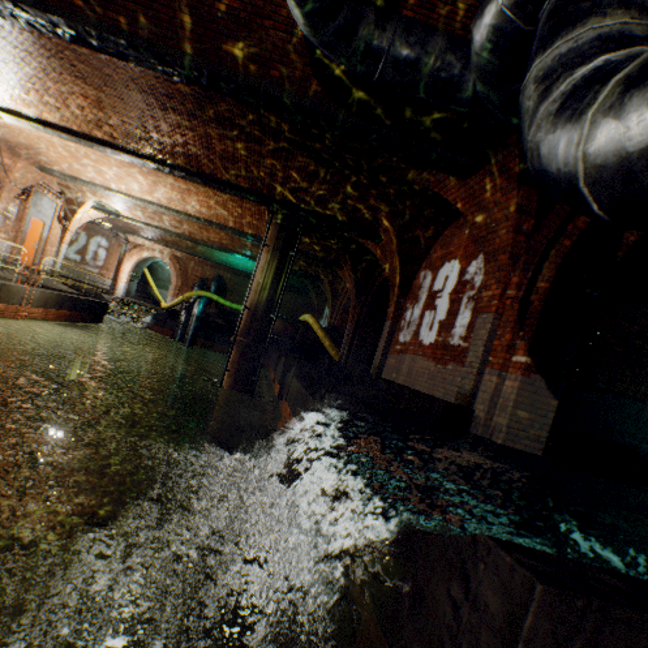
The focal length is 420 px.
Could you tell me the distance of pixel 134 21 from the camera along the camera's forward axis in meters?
5.75

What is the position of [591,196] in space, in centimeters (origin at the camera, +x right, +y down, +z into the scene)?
(102, -49, 175)

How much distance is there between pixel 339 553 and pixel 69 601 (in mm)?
6711

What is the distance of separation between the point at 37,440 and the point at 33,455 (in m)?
1.16

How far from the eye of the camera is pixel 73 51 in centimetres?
719

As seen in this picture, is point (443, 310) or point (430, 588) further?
point (443, 310)

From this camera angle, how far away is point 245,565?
9056 mm

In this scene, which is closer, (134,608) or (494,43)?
(494,43)

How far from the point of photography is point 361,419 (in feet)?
19.7

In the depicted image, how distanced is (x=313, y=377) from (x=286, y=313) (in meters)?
19.8

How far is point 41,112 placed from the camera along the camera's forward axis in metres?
10.00

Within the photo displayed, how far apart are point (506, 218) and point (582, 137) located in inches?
213

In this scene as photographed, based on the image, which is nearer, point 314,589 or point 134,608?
point 314,589

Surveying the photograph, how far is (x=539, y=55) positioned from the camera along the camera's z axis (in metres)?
2.28

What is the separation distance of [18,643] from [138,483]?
764 centimetres

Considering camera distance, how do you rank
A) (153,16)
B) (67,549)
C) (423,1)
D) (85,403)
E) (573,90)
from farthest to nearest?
(85,403) > (67,549) > (153,16) > (423,1) > (573,90)

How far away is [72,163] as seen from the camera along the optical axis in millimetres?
14184

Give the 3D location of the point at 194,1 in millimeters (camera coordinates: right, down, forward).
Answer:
(-1645, -4017, 5322)

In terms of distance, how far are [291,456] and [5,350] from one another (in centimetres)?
1247

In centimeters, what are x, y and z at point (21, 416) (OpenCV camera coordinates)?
(-1142, 350, 1456)

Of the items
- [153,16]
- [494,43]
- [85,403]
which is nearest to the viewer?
[494,43]

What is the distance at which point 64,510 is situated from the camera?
1031 centimetres

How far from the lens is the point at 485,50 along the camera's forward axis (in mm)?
3791
